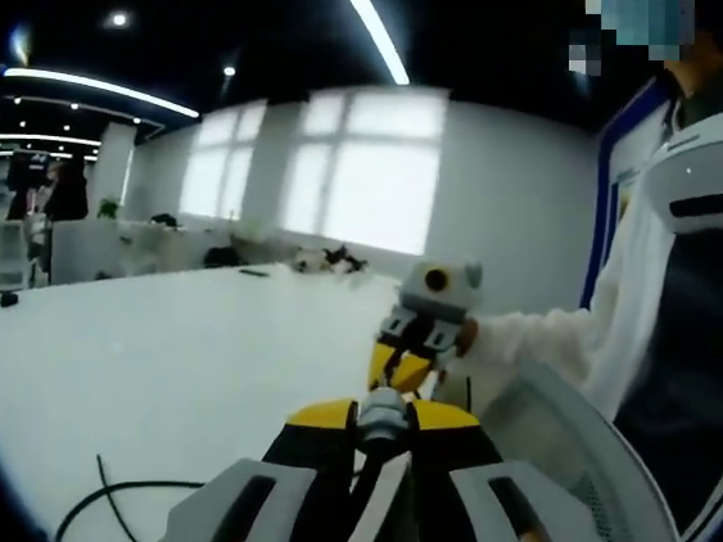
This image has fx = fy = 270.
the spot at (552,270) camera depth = 2.05 metres
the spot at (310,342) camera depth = 0.71 metres
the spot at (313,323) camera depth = 0.86 metres
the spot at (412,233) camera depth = 2.49 metres
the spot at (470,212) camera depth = 2.29 metres
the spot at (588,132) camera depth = 1.75 metres
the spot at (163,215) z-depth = 2.87 metres
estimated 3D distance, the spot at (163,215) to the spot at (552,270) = 4.53 metres
